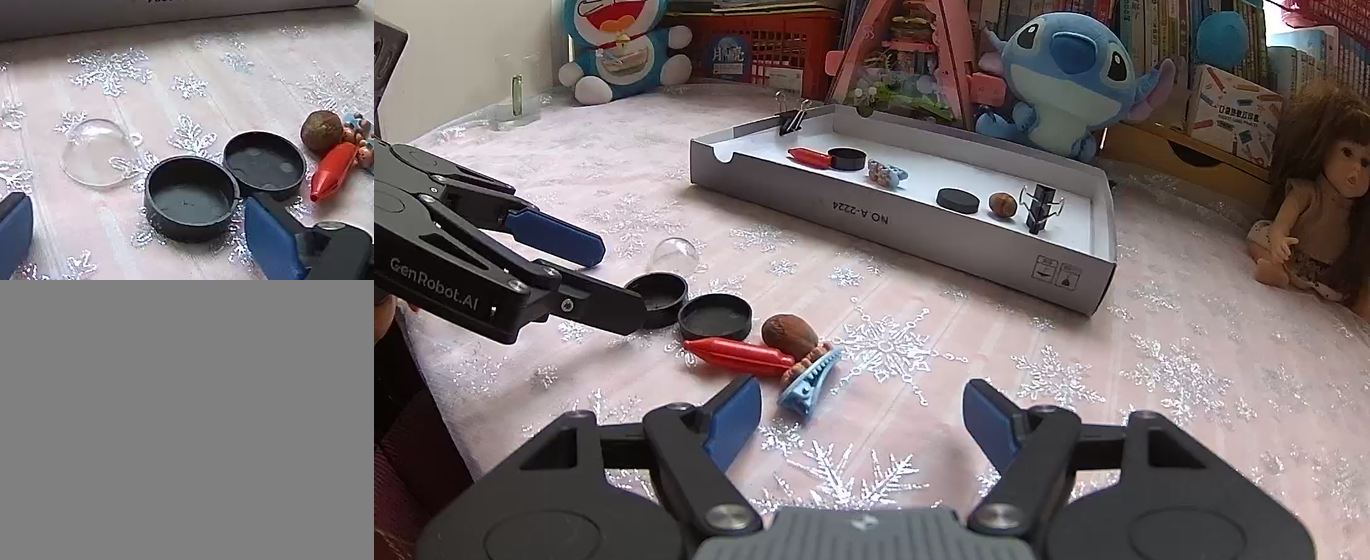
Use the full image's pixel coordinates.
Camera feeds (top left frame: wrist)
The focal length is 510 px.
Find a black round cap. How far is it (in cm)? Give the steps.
Pixel: (191, 199)
Opposite edges: (145, 185), (232, 214)
Apparent size = √((232 − 145)² + (214 − 185)²) = 92 px
Physical size ≈ 3.2 cm
Depth = focal length × physical size / apparent size = 510 × 3.2 / 92 = 17.7 cm
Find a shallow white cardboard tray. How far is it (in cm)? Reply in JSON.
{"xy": [133, 1], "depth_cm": 26.7}
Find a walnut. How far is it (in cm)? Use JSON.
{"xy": [322, 132], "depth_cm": 20.5}
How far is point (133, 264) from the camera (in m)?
0.159
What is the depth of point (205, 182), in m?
0.185
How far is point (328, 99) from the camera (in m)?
0.246
